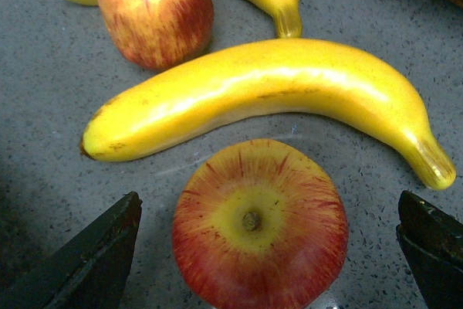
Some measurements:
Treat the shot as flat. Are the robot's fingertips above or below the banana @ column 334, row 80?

below

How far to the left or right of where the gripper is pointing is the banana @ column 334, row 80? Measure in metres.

right 0.042 m

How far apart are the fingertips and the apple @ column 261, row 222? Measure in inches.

0.5 in

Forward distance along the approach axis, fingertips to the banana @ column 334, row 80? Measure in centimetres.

7.2 cm

